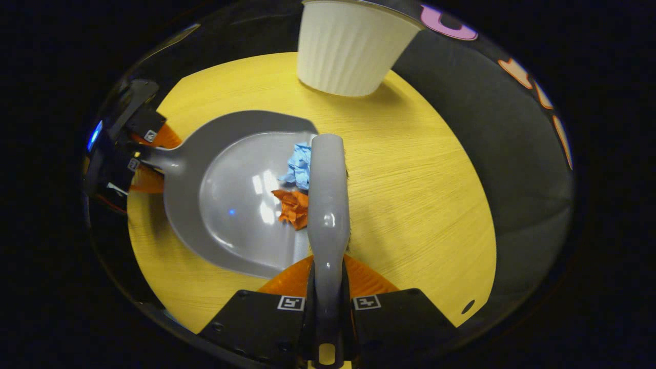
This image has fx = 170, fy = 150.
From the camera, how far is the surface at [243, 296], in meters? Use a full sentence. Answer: The surface at [243, 296] has a depth from the camera of 0.060 m.
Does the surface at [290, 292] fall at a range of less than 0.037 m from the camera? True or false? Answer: false
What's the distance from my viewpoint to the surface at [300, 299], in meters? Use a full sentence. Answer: The surface at [300, 299] has a depth from the camera of 0.065 m.
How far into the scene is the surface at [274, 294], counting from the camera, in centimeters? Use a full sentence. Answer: Relative to the camera, the surface at [274, 294] sits at a depth of 6.7 cm.
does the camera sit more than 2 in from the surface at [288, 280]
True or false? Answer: true
